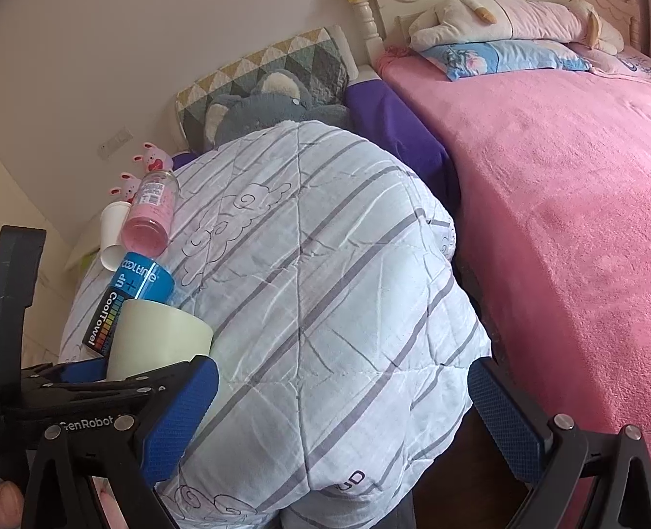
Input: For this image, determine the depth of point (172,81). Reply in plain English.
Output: Relative to the camera, point (172,81) sits at a depth of 102.2 centimeters.
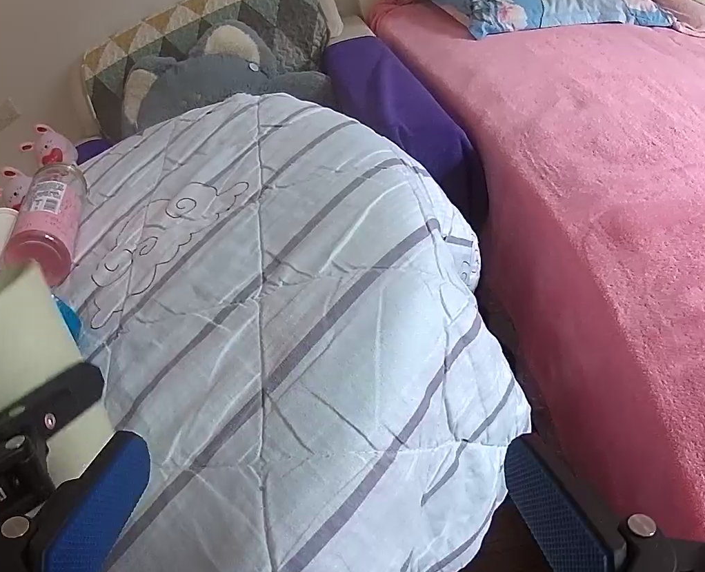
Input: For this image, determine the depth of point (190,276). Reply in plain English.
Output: Relative to the camera, point (190,276) sits at a depth of 26.8 centimeters.
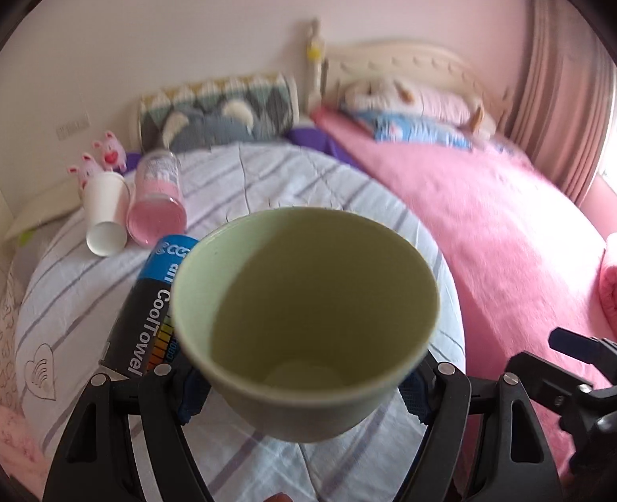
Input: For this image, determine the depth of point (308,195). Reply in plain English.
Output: Relative to the camera, point (308,195) sits at a depth of 30.8 centimeters.
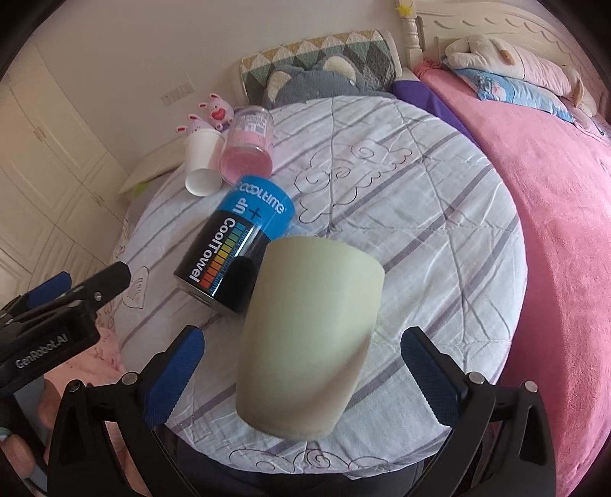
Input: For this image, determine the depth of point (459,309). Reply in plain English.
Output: Relative to the camera, point (459,309) sits at a depth of 14.2 centimeters.
